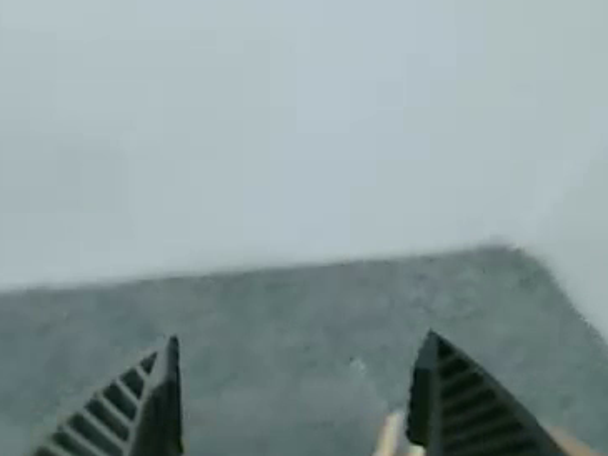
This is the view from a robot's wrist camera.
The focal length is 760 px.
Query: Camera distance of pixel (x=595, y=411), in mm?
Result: 575 mm
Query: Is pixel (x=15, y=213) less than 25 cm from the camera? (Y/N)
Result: N
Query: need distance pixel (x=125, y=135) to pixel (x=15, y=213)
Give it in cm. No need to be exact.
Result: 9 cm
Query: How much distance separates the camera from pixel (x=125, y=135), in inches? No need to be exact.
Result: 18 in
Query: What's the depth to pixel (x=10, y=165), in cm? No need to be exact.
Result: 45 cm
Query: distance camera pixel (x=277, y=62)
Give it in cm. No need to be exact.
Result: 47 cm
